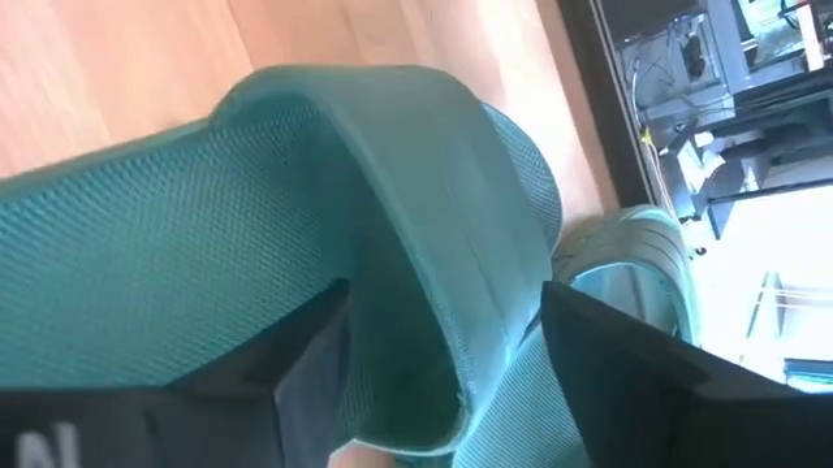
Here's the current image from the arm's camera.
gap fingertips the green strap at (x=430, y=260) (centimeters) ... 2.4
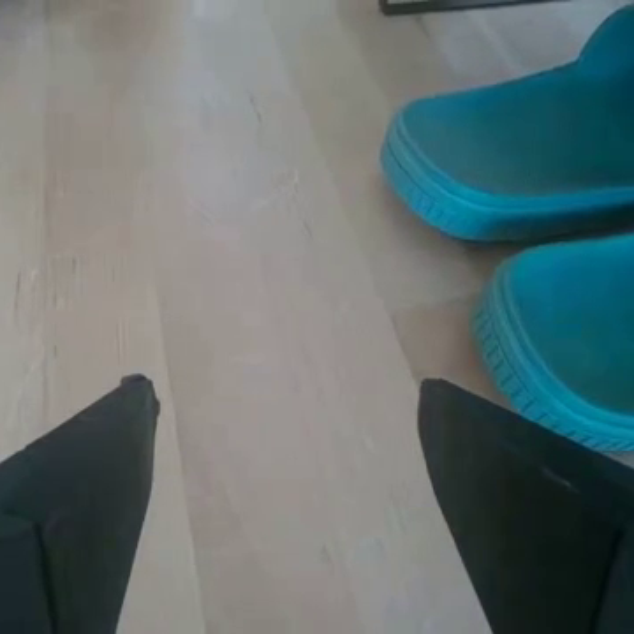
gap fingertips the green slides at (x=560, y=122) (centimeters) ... 23.9
